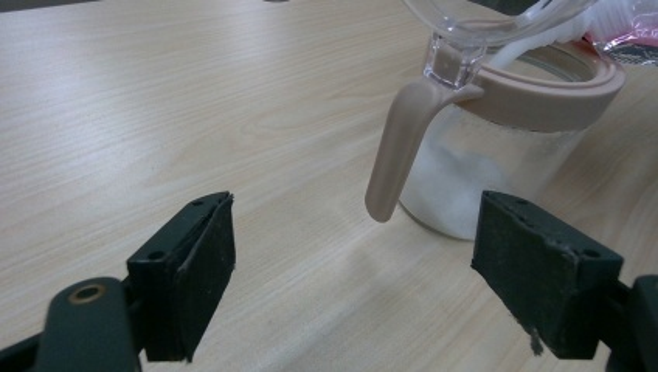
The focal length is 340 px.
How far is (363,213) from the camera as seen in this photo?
0.20 metres

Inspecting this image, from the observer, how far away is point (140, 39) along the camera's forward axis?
33.8 centimetres

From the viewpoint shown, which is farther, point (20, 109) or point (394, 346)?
point (20, 109)

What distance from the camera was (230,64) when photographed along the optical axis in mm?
313

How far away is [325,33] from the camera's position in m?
0.39

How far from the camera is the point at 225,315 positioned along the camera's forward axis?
14.9 cm

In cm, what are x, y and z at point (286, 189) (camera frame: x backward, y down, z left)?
(-20.5, 0.2, 2.6)

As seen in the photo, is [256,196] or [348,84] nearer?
[256,196]

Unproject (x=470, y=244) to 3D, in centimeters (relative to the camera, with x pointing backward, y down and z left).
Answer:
(-18.6, 3.2, -7.8)

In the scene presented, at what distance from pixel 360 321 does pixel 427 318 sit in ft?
0.10

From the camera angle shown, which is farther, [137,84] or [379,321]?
[137,84]

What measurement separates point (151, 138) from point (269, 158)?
0.08m

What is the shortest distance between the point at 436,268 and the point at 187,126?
0.19 metres

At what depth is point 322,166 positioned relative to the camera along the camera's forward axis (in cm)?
22.2

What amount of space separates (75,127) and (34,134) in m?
0.02

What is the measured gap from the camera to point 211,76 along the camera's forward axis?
295 millimetres

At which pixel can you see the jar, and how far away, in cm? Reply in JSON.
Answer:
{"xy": [497, 155], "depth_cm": 14.8}

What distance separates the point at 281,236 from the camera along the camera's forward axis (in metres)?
0.18
